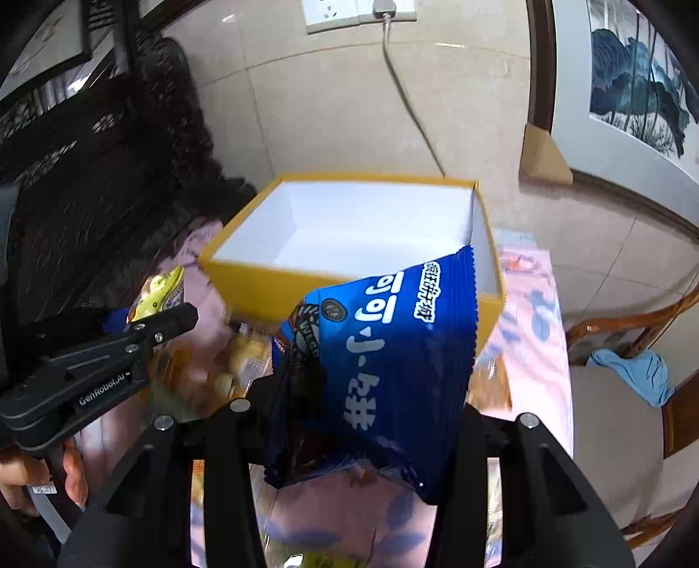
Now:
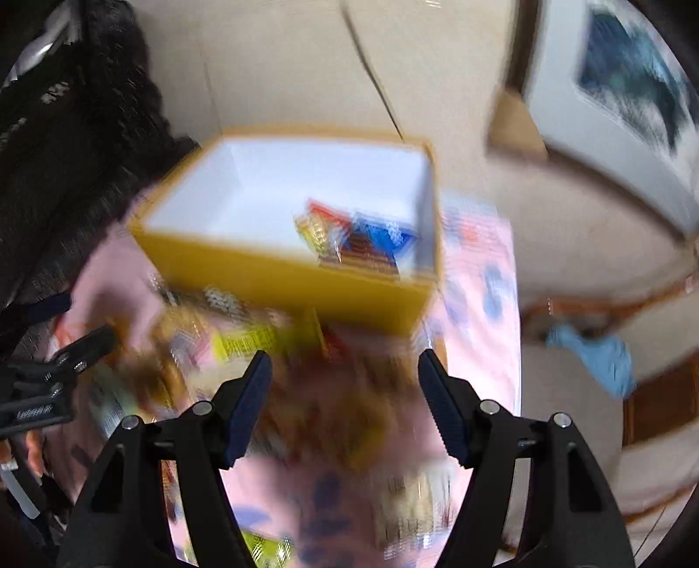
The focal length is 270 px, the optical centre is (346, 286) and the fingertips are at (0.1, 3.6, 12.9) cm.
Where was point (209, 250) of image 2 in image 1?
[274, 274]
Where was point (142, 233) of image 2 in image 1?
[208, 261]
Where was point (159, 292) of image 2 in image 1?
[225, 322]
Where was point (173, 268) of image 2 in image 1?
[240, 296]
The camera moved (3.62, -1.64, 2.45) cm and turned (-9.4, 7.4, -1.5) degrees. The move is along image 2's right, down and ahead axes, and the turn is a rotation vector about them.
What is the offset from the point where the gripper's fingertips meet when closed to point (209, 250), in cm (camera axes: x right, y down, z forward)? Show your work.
In image 1: (274, 274)
Lens distortion: too large to triangulate
Depth ≈ 20.9 cm
Right of the camera ≈ -11.9 cm
Down from the camera ≈ -3.1 cm
From the fingertips = (right, down, depth) - fingertips = (-11.9, -3.1, 20.9) - (0.1, 3.6, 12.9) = (-12.0, -6.7, 8.0) cm
If I closed now, would that point be between the fingertips? no
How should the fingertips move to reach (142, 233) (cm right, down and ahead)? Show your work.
In image 1: (208, 261)
Lens distortion: too large to triangulate
Depth ≈ 21.8 cm
Right of the camera ≈ -21.5 cm
Down from the camera ≈ -5.6 cm
From the fingertips = (right, down, depth) - fingertips = (-21.5, -5.6, 21.8) - (0.1, 3.6, 12.9) = (-21.6, -9.2, 8.9) cm
If I closed now, would that point be between the fingertips? no
